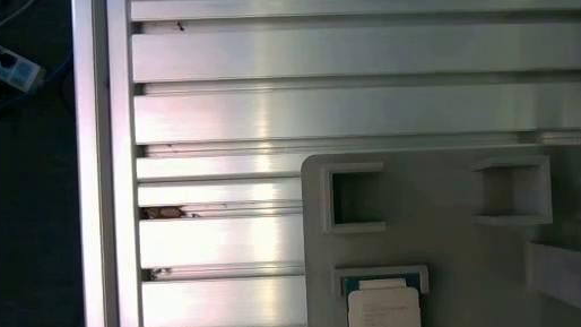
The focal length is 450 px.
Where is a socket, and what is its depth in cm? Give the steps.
Location: (24, 76)
Edges: (5, 83), (19, 56)
Size in the image = sqrt((19 - 5)^2 + (83 - 56)^2) = 30 px
True size: about 7.3 cm
Depth = focal length * true size / size in the image = 450 * 7.3 / 30 = 109.5 cm
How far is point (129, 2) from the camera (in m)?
0.29
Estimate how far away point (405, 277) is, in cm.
27.3
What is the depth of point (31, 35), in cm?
108.7
